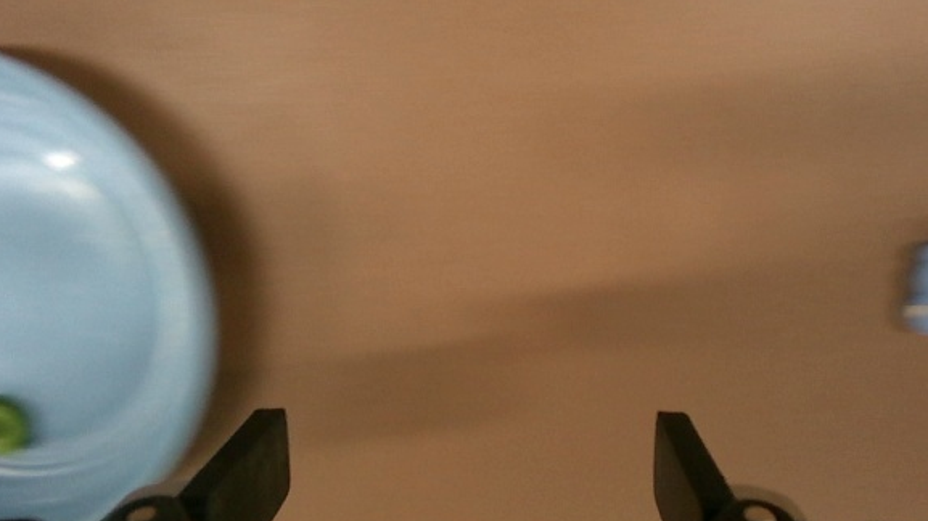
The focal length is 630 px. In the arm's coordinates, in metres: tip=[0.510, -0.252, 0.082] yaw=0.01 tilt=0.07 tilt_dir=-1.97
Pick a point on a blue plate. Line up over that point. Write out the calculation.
Blue plate: pixel (103, 324)
Spot straight below the gripper: (490, 331)
Error right in the image ≈ -0.158 m
Error up in the image ≈ 0.007 m
Image right, in the arm's axes = (cos(yaw), sin(yaw)) = (cos(0.01), sin(0.01)) = (1.000, 0.010)
Image up, in the arm's axes = (-sin(yaw), cos(yaw)) = (-0.010, 1.000)
Move = error right · image right + error up · image up = -0.158 · (1.000, 0.010) + 0.007 · (-0.010, 1.000) = (-0.158, 0.005) m
Goal = tip + move = (0.510, -0.252) + (-0.158, 0.005) = (0.352, -0.247) m
Length of the move = √((-0.158)² + 0.005²) = 0.158 m
Lined up already (within 0.02 m)? 0.158 ≥ 0.02, so no
